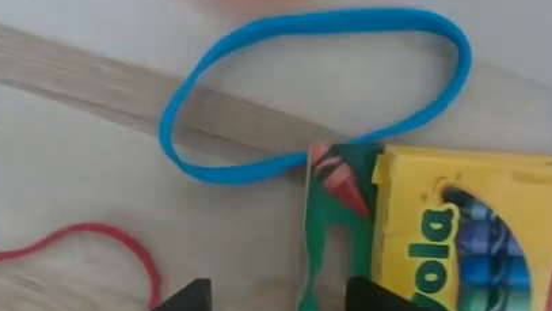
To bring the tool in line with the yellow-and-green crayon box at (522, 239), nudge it right.
